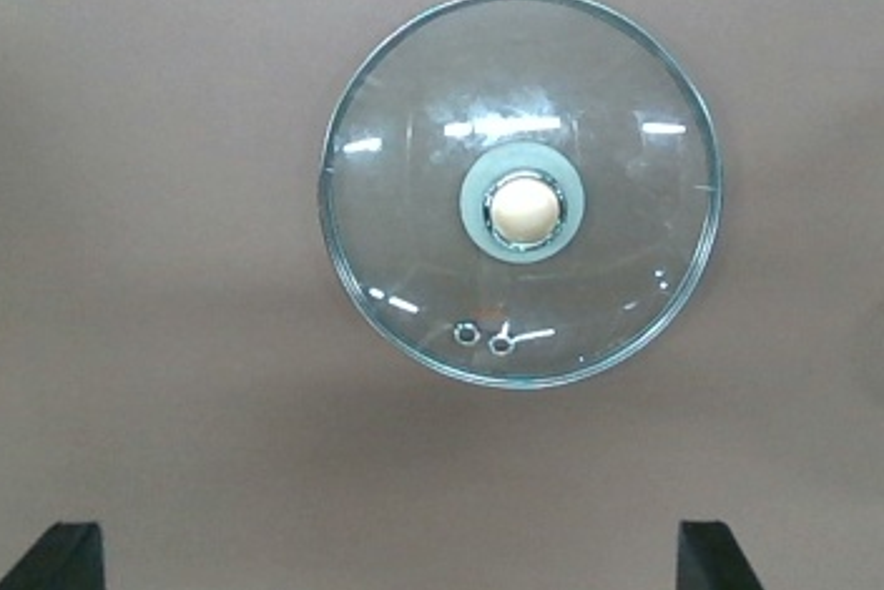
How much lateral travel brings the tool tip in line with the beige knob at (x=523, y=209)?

1.8 in right

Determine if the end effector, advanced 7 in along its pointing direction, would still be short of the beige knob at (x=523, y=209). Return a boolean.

True

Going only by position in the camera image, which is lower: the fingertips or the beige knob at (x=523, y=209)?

The fingertips

